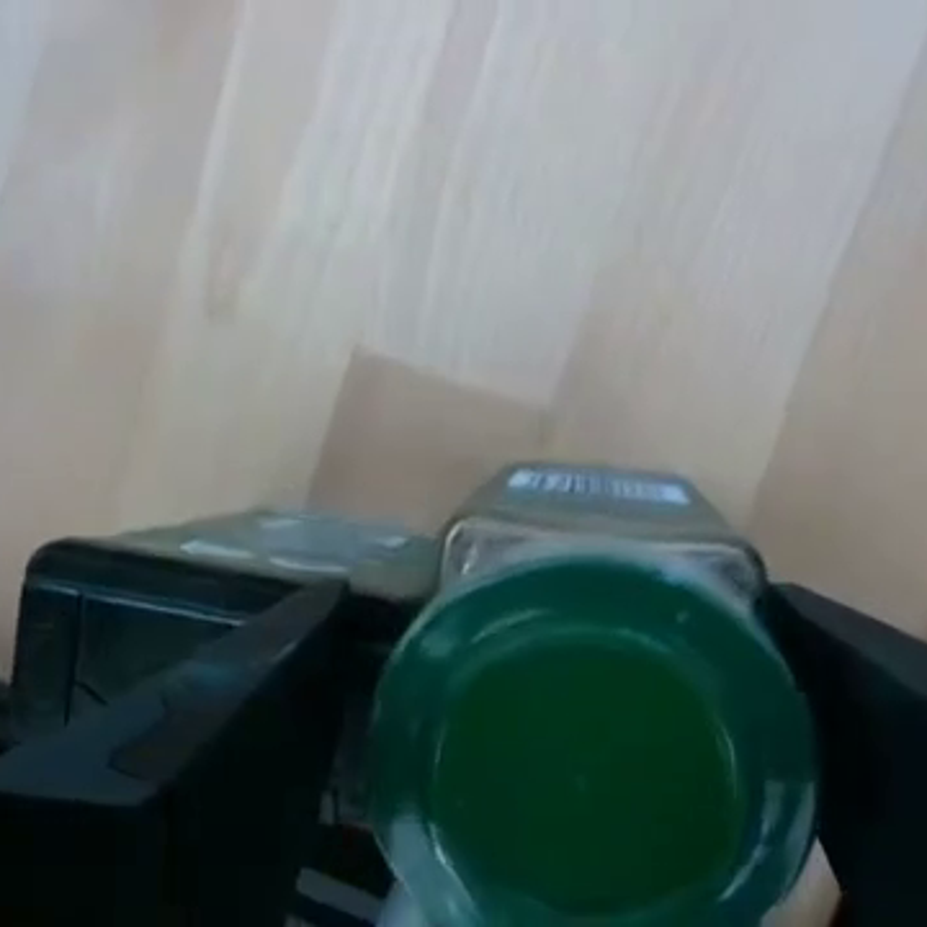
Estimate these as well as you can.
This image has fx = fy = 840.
(1) Give the lateral move that would center the gripper on the green-lid jar at (598, 730).
Solution: Right by 0.3 cm
